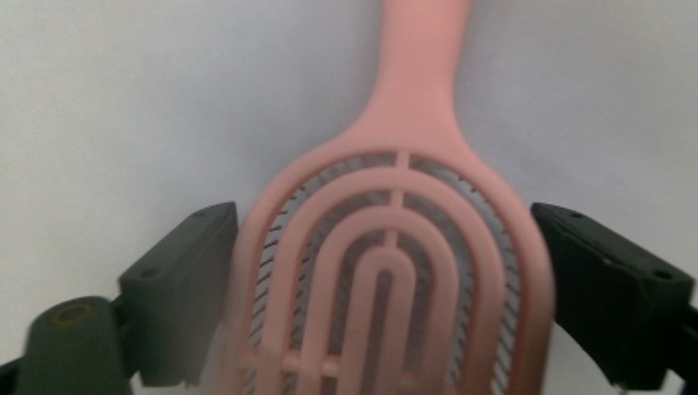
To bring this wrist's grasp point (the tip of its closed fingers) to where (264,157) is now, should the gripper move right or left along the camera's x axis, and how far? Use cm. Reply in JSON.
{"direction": "left", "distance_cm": 3.6}

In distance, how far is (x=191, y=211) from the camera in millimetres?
118

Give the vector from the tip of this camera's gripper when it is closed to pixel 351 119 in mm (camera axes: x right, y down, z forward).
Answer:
(-8, -31, 0)

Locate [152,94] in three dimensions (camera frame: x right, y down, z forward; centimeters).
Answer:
(-6.3, -3.3, 11.5)

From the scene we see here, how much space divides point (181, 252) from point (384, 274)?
3.9 cm

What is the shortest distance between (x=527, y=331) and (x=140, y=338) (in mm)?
71

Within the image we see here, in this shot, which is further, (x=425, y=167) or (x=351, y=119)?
(x=351, y=119)

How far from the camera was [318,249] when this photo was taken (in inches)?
2.93

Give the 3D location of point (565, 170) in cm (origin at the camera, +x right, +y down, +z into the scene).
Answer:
(6.8, -0.8, 11.1)

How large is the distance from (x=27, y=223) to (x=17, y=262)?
15mm

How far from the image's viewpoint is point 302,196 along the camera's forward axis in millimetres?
80

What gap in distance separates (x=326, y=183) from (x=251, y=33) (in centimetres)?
6.4

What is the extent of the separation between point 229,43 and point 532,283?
0.352ft

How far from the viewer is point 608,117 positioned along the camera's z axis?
0.11 m

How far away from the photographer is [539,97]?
0.11m

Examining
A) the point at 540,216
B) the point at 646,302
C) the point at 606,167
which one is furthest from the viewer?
the point at 606,167

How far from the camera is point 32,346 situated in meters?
0.05

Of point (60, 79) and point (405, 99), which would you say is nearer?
point (405, 99)

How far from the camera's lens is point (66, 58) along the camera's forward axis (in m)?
0.12

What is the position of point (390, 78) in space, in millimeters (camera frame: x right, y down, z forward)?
(9, -25, 75)

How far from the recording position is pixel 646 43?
0.350ft

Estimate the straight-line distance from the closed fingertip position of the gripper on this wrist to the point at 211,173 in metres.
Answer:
0.06

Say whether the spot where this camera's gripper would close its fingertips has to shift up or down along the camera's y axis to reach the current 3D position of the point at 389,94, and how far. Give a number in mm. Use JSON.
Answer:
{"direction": "up", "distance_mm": 28}

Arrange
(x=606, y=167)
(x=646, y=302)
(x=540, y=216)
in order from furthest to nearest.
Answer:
(x=606, y=167) > (x=540, y=216) > (x=646, y=302)

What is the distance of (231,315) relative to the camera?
7.4 cm

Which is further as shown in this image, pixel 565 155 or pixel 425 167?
pixel 565 155

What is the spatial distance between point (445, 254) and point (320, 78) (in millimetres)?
70
